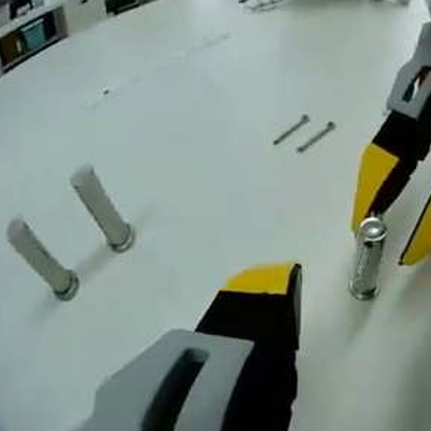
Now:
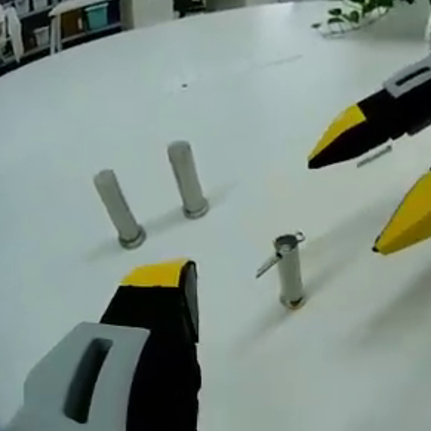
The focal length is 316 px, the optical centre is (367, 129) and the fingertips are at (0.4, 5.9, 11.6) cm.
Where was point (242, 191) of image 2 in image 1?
[168, 208]
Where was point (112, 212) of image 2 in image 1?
[34, 264]
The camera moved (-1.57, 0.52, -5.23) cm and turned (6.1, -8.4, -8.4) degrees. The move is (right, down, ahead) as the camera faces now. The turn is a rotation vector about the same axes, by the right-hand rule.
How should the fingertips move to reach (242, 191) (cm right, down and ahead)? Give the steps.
Same point in image 1: (168, 208)
Lens distortion: too large to triangulate
Depth ≈ 26.9 cm
Right of the camera ≈ -11.5 cm
Down from the camera ≈ 5.7 cm
Offset = (right, down, depth) - fingertips = (-11.5, 5.7, 26.9) - (0.4, 5.9, 11.6) = (-11.9, -0.2, 15.3) cm
Between the fingers? no
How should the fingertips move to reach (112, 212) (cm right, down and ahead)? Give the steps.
Same point in image 1: (34, 264)
Lens distortion: too large to triangulate
Depth ≈ 17.0 cm
Right of the camera ≈ -18.9 cm
Down from the camera ≈ 6.1 cm
Offset = (right, down, depth) - fingertips = (-18.9, 6.1, 17.0) - (0.4, 5.9, 11.6) = (-19.3, 0.2, 5.4) cm
Between the fingers? no
